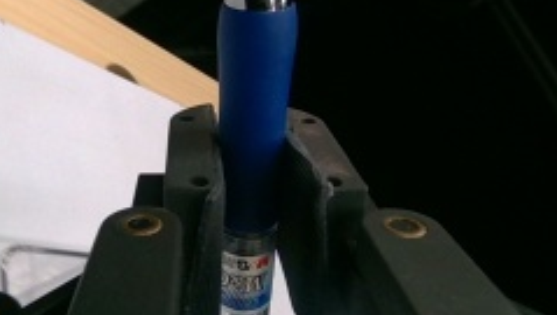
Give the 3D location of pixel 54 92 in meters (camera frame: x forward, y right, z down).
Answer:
(0.352, -0.164, -0.048)

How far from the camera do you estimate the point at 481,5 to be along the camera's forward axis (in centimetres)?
101.2

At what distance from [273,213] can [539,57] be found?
0.96m

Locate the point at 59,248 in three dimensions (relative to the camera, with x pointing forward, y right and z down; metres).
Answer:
(0.299, -0.136, 0.057)

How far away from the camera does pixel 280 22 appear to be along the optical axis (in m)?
0.09

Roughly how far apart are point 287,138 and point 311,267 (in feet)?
0.08

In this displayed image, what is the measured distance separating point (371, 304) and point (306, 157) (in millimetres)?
28

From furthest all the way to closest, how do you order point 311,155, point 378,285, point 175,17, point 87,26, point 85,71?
1. point 175,17
2. point 87,26
3. point 85,71
4. point 311,155
5. point 378,285

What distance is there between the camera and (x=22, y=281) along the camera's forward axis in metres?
0.27

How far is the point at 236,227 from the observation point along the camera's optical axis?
0.328 ft

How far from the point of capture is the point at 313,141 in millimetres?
99

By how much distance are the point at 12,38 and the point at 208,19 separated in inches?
41.15

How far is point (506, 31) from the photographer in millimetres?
968

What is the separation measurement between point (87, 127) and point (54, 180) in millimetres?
63

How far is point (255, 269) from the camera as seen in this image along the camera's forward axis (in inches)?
4.03

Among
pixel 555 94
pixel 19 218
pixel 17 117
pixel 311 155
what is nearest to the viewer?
pixel 311 155

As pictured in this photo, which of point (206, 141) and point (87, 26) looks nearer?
point (206, 141)

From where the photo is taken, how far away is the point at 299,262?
0.299ft

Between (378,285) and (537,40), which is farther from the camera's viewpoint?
(537,40)

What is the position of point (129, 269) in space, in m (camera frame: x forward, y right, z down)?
(0.061, -0.019, 0.014)

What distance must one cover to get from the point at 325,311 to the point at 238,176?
0.094 feet

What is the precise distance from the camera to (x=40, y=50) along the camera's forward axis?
1.168 ft

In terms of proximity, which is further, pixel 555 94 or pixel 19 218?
pixel 555 94
